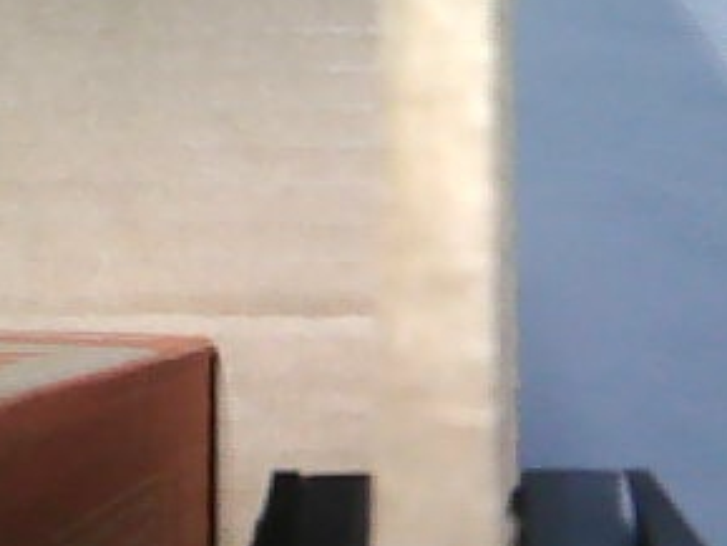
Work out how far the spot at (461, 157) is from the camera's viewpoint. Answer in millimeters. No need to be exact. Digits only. 85
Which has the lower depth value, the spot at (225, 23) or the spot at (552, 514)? spot at (552, 514)
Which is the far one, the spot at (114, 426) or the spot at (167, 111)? spot at (167, 111)
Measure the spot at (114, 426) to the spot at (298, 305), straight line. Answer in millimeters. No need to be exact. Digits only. 55
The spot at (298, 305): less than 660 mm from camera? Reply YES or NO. YES
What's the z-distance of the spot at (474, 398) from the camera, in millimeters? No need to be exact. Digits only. 84
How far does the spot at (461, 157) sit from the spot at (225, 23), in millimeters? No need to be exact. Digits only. 198
